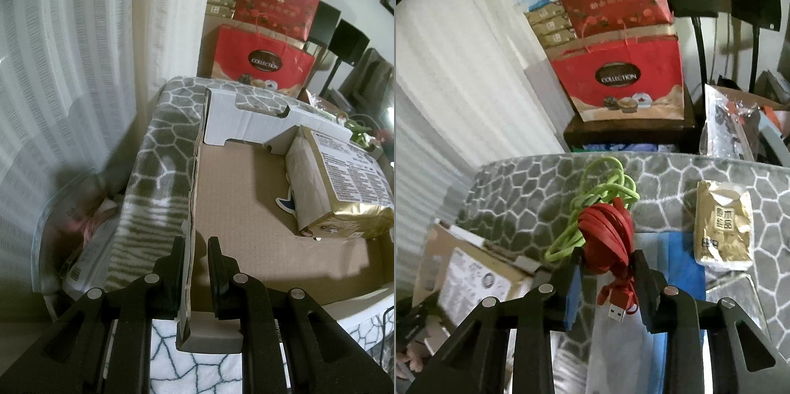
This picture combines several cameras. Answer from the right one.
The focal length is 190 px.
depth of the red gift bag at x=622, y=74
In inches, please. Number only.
16.1
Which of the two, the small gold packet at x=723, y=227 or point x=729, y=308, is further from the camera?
small gold packet at x=723, y=227
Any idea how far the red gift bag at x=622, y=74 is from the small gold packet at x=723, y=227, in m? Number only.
0.436
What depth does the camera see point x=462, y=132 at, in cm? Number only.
32.2
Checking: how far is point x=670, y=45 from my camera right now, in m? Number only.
0.297
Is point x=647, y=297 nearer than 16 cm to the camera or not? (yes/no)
Yes.
